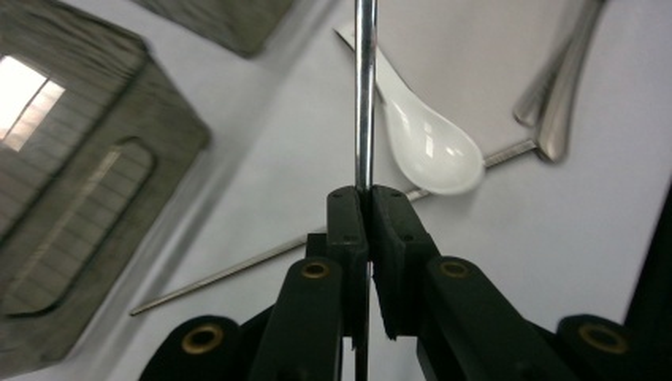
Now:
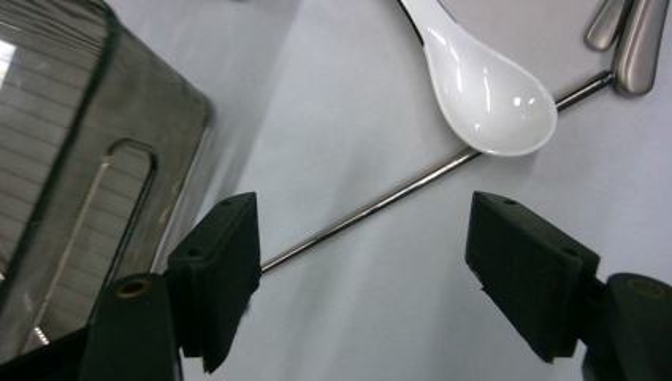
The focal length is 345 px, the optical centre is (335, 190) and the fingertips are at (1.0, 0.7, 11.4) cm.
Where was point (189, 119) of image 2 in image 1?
[189, 141]
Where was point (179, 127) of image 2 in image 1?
[180, 145]
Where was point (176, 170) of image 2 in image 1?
[170, 178]
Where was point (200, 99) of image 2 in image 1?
[202, 126]
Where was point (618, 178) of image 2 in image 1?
[541, 227]
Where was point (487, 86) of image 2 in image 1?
[432, 140]
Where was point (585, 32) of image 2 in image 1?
[514, 110]
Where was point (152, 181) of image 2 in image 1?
[152, 174]
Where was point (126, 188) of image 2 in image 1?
[131, 173]
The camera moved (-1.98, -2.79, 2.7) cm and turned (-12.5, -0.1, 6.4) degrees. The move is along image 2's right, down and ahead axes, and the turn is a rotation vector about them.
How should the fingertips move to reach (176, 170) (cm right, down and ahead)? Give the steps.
In image 1: (170, 178)
Lens distortion: small
Without the rotation = (170, 178) rotated by (12.5, 0.1, -6.4) degrees = (162, 120)
Parallax in y = 120 − 170 = -50 px
Pixels from centre = 120 − 190 = -70 px
Depth = (focal length × move down − pixels from centre × move ahead) ÷ parallax = (345 × (-2.79) − (-70) × 2.7) ÷ (-50) = (-962.55 − (-189)) ÷ (-50) = -773.55 ÷ (-50) = 15.5 cm
Right of the camera = (x − centre x) × depth ÷ focal length = (176 − 335) × 15.5 ÷ 345 = -7.1 cm
Down from the camera = (y − centre y) × depth ÷ focal length = (170 − 190) × 15.5 ÷ 345 = -0.9 cm
Offset = (right, down, depth) − fingertips = (-7.1, -0.9, 15.5) − (1.0, 0.7, 11.4) = (-8.1, -1.6, 4.1) cm
Would closing now pinch that exact spot? no
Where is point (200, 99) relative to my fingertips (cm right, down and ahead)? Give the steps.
In image 1: (202, 126)
Lens distortion: small
Without the rotation = (202, 126) rotated by (12.5, 0.1, -6.4) degrees = (183, 60)
Parallax in y = 60 − 99 = -39 px
Pixels from centre = 60 − 190 = -130 px
Depth = (focal length × move down − pixels from centre × move ahead) ÷ parallax = (345 × (-2.79) − (-130) × 2.7) ÷ (-39) = (-962.55 − (-351)) ÷ (-39) = -611.55 ÷ (-39) = 15.7 cm
Right of the camera = (x − centre x) × depth ÷ focal length = (200 − 335) × 15.7 ÷ 345 = -6.1 cm
Down from the camera = (y − centre y) × depth ÷ focal length = (99 − 190) × 15.7 ÷ 345 = -4.1 cm
Offset = (right, down, depth) − fingertips = (-6.1, -4.1, 15.7) − (1.0, 0.7, 11.4) = (-7.1, -4.8, 4.3) cm
Would closing now pinch that exact spot? no
